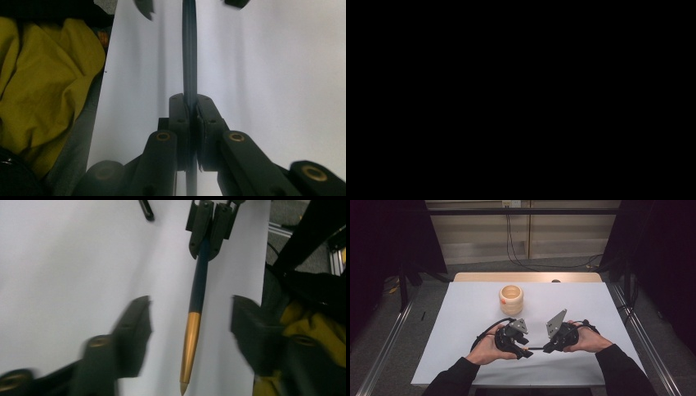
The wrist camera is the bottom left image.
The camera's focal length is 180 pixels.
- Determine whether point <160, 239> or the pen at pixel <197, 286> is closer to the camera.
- The pen at pixel <197, 286>.
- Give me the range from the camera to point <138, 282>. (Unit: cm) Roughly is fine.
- 20 centimeters.
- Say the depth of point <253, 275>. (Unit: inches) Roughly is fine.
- 9 inches.
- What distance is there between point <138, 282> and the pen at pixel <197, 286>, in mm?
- 110 millimeters.
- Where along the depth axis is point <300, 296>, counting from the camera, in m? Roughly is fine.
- 0.27 meters.
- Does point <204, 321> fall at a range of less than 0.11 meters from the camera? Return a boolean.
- False
